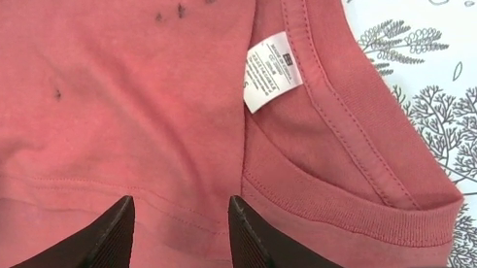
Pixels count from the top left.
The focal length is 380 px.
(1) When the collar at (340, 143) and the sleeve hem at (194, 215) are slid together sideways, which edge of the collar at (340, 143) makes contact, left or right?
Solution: Left
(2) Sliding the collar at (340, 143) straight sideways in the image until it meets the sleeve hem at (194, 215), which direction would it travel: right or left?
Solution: Left
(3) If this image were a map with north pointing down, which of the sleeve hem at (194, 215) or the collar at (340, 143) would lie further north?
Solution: The sleeve hem
